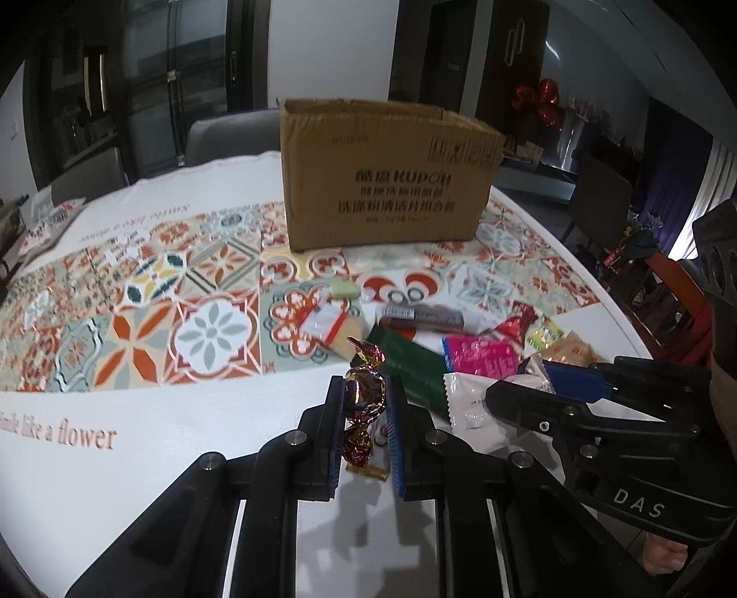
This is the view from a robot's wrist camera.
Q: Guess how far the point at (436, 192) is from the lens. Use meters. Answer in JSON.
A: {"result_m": 0.28}
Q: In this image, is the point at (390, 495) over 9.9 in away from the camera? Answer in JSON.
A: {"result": false}
